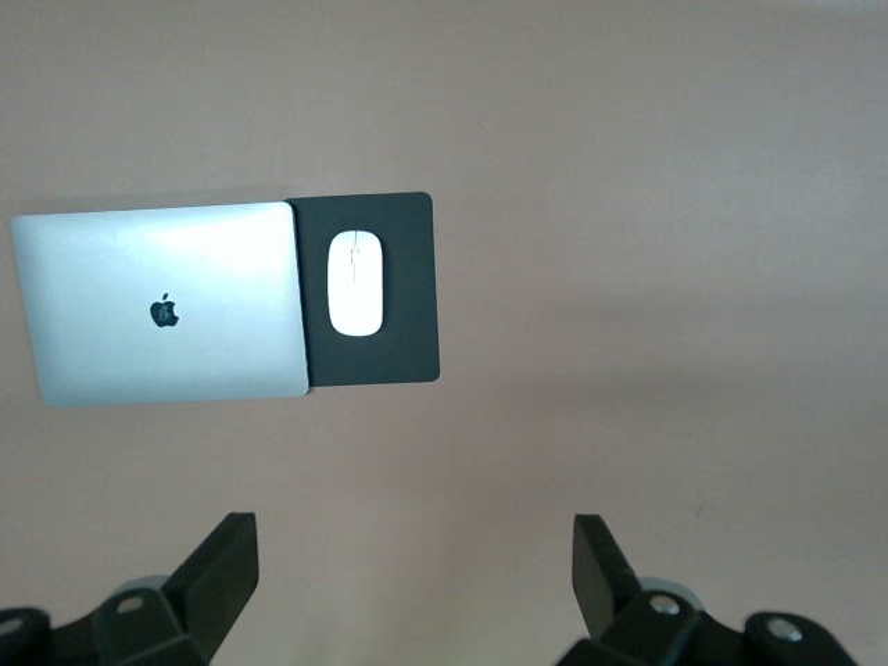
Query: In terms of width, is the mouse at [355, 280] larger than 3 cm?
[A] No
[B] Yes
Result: B
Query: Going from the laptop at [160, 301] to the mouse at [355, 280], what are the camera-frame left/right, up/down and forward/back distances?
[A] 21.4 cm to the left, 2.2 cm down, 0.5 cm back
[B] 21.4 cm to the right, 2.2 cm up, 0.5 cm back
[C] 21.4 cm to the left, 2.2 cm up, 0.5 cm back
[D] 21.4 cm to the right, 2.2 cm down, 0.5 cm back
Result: B
